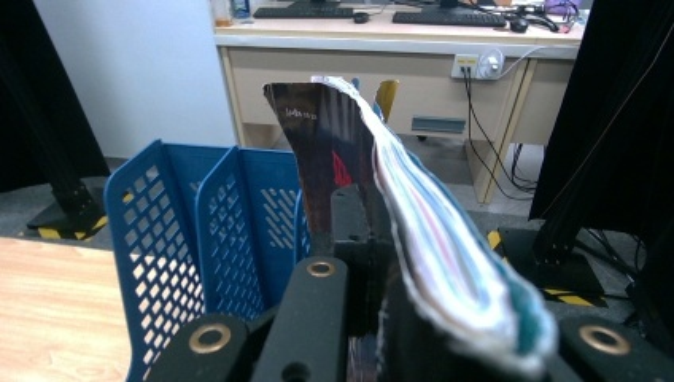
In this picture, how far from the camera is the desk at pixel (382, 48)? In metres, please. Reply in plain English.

Maybe 1.27 metres.

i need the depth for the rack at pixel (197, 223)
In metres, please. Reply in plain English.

Around 0.28 metres.

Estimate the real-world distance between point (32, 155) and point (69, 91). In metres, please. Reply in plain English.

It comes to 0.36 metres.

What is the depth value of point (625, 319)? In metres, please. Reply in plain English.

Maybe 1.15 metres.

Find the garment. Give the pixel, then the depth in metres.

I don't see any garment in this image.

